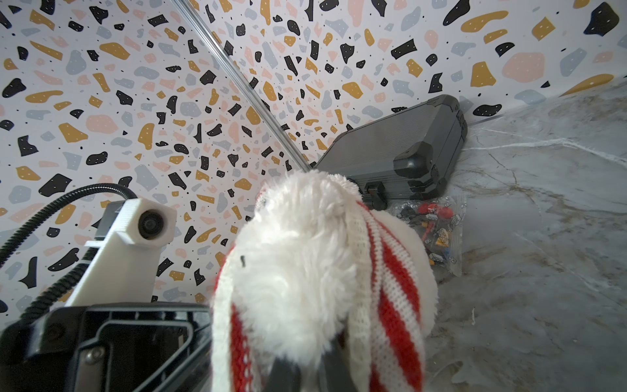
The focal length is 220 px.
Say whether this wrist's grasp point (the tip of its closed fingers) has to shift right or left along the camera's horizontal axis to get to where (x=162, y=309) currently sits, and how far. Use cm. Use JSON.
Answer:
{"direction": "left", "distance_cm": 7.6}

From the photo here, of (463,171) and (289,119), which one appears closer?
(463,171)

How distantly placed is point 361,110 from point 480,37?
29.9 cm

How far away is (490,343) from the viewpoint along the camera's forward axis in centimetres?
22.5

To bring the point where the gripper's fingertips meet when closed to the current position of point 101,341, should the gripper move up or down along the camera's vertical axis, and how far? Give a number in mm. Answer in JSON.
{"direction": "down", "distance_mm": 22}

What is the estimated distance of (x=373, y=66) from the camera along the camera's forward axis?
564 mm

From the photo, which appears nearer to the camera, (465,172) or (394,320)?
(394,320)

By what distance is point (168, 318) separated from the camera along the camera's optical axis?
4.58 inches

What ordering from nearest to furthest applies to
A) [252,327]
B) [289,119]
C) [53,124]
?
[252,327] < [53,124] < [289,119]

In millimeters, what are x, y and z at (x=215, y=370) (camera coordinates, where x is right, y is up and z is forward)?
(-35, -62, 82)

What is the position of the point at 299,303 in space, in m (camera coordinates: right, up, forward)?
(-0.003, -0.034, 0.072)

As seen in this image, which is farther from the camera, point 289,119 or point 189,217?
point 289,119

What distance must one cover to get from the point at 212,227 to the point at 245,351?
724mm

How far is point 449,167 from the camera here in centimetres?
40.8

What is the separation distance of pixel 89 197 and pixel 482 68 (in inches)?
38.02

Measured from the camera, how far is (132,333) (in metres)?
0.12

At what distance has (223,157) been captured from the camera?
78.4 centimetres

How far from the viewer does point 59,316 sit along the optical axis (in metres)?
0.11

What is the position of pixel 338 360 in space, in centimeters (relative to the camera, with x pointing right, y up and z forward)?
(0.9, -4.6, 6.4)

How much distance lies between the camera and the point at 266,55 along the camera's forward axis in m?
0.71

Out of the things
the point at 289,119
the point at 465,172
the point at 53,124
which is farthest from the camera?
the point at 289,119

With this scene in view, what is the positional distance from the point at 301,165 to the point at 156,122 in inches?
20.79

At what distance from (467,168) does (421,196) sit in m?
0.11

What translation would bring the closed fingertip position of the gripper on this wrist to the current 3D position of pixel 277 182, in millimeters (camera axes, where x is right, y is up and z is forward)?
(-12, 55, 2)

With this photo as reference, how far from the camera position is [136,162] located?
0.64m

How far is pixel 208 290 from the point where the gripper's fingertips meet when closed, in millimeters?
732

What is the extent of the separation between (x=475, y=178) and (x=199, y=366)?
0.45m
